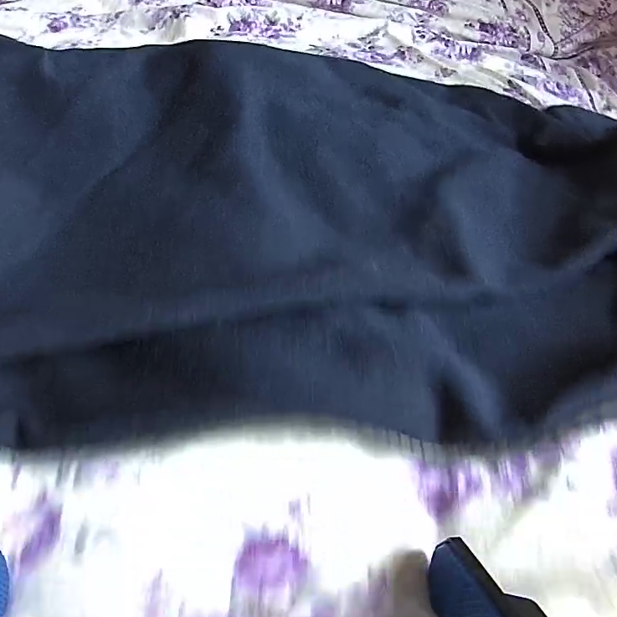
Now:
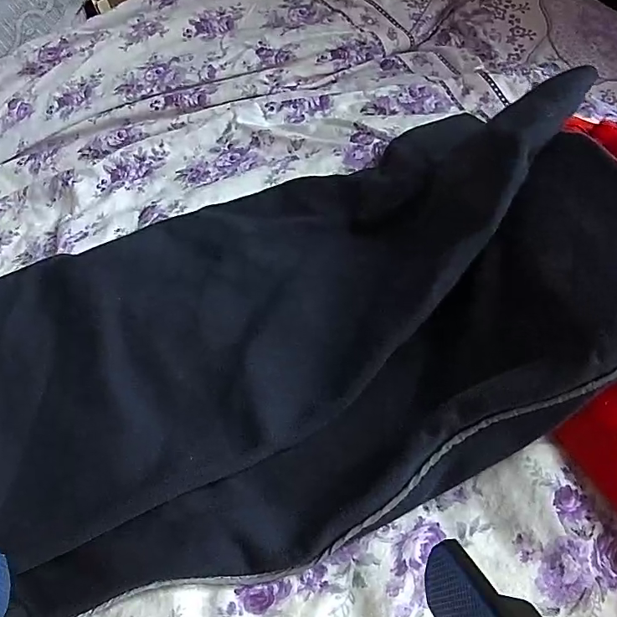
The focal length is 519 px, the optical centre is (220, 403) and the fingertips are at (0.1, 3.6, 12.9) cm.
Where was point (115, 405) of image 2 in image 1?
[254, 188]
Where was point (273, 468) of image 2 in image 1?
[465, 320]
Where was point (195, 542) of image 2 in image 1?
[377, 369]
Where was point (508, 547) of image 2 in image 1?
out of view
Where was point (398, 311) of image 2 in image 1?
[614, 217]
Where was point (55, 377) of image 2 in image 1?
[144, 154]
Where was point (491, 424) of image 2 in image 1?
out of view
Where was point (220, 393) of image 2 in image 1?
[401, 219]
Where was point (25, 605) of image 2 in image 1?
[19, 412]
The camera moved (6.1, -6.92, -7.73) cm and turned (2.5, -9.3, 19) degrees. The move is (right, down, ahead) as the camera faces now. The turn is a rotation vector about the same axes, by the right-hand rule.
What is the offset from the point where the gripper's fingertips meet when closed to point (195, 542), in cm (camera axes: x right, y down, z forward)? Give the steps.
Match in image 1: (377, 369)
Lens distortion: small
With the camera's turn undone = (377, 369) rotated by (-2.5, 9.3, -19) degrees = (455, 323)
Parallax in x = 455 - 195 = 260 px
Pixels from centre = 455 - 220 = 235 px
Depth = (focal length * move right - pixels from centre * move ahead) / parallax = (519 * 6.1 - 235 * (-7.73)) / 260 = (3165.9 - (-1816.55)) / 260 = 4982.45 / 260 = 19.2 cm
Right of the camera ~ -1.0 cm
Down from the camera ~ 5.3 cm
From the fingertips = (right, down, depth) - fingertips = (-1.0, 5.3, 19.2) - (0.1, 3.6, 12.9) = (-1.1, 1.7, 6.3) cm
If I closed now, would that point be between the fingertips? no
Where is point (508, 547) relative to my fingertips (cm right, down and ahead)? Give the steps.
Match in image 1: out of view, so can't triangulate
Depth by eye ~ 15.1 cm
Right of the camera ~ 9.7 cm
Down from the camera ~ 4.9 cm
From the fingertips = (right, down, depth) - fingertips = (9.7, 4.9, 15.1) - (0.1, 3.6, 12.9) = (9.6, 1.3, 2.2) cm
If I closed now, would that point be between the fingertips? no
